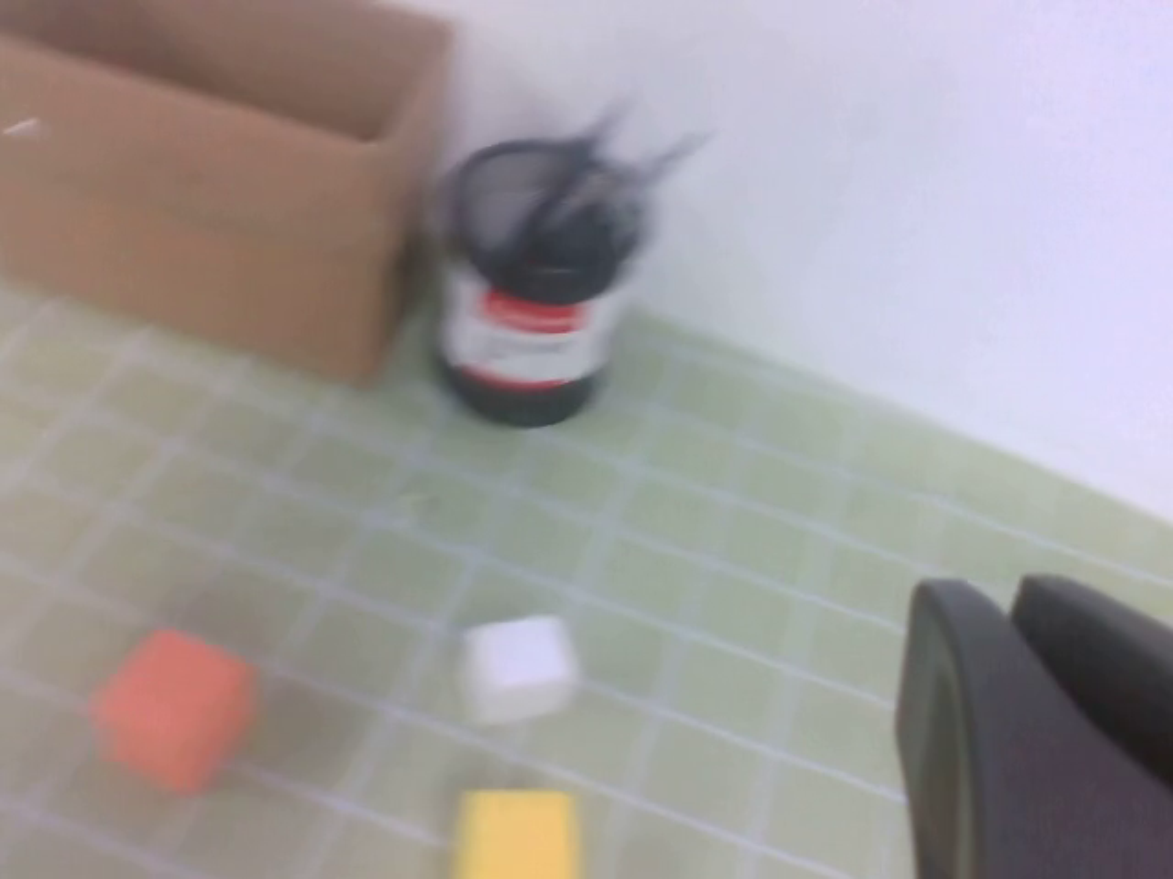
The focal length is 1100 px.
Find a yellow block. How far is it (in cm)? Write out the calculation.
Position in the image: (519, 834)
Edge pixels: (459, 835), (576, 835)
Size in pixels = 576 - 459 = 117 px
Physical size ≈ 3.9 cm
Distance = focal length * physical size / size in pixels = 1100 * 3.9 / 117 = 36.7 cm
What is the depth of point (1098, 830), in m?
0.07
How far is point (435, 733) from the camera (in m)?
0.42
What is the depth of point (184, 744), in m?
0.37
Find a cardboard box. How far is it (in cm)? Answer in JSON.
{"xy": [217, 160], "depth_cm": 46.1}
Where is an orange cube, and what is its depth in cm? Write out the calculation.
Position in the image: (173, 713)
Edge pixels: (137, 771), (208, 644)
Size in pixels = sqrt((208 - 137)^2 + (771 - 644)^2) = 145 px
Physical size ≈ 5.0 cm
Distance = focal length * physical size / size in pixels = 1100 * 5.0 / 145 = 37.9 cm
